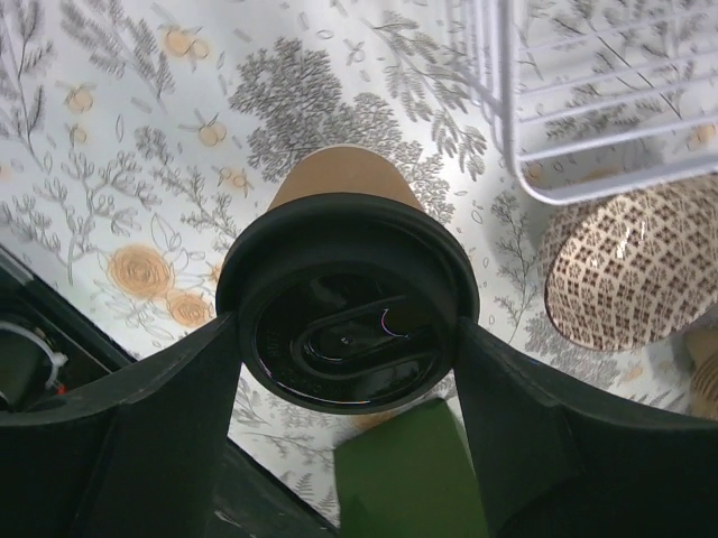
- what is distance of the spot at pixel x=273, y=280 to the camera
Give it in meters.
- 0.123 meters
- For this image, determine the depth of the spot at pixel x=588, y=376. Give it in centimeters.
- 37.0 centimeters
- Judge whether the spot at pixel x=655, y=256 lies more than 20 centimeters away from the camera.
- yes
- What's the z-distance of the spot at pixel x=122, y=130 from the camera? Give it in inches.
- 9.5 inches
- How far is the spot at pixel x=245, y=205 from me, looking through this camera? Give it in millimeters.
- 269 millimeters
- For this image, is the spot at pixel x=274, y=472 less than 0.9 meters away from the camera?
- yes
